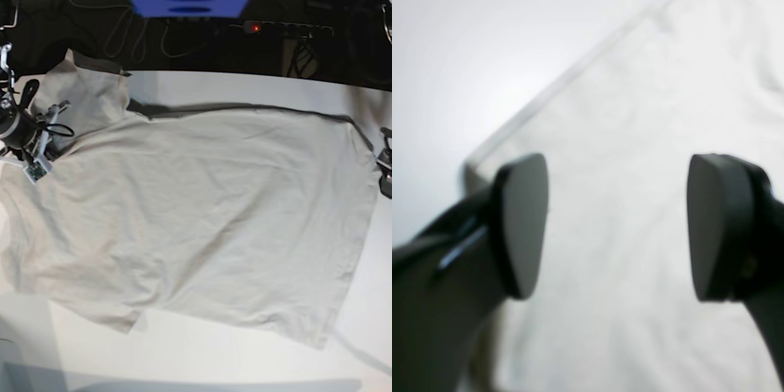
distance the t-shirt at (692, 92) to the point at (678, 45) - 1.7 inches.
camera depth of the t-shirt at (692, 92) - 11.6 inches.
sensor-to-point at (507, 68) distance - 8.3 inches.
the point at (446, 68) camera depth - 7.6 inches.
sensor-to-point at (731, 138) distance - 12.5 inches.
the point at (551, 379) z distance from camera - 7.5 inches.
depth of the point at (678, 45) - 11.7 inches.
